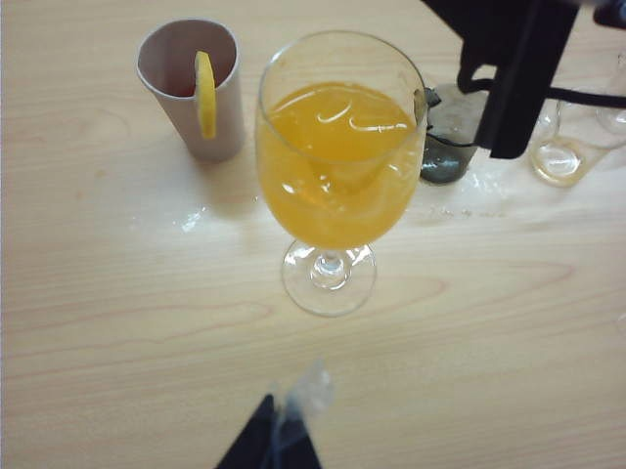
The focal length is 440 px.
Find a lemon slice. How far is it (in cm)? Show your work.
Location: (205, 82)
Edge pixels: (205, 53), (205, 138)
Span in the image = 138 - 53 = 85 px
True span ~ 5.2 cm
Distance = focal length * true span / span in the image = 440 * 5.2 / 85 = 26.9 cm
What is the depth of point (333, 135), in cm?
19.0
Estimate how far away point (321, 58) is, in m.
0.191
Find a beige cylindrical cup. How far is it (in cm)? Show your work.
Location: (168, 49)
Edge pixels: (185, 20), (194, 155)
Span in the image = sqrt((194 - 185)**2 + (155 - 20)**2) = 135 px
True span ~ 10.3 cm
Distance = focal length * true span / span in the image = 440 * 10.3 / 135 = 33.6 cm
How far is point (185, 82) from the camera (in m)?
0.366
